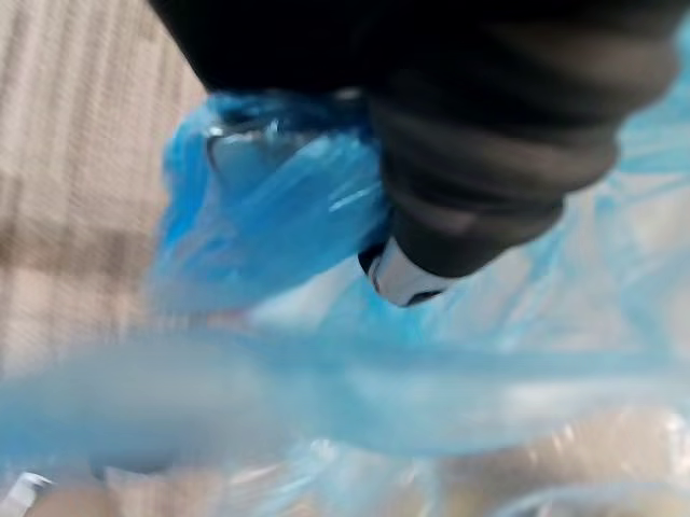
Depth to the point at x=397, y=257, please.
8.6cm.
Using depth, how far is the point at x=433, y=135 from the point at x=254, y=256?
8.1cm.
Of the two, the point at x=361, y=252 and the point at x=428, y=276, which is closest to the camera?
The point at x=428, y=276.
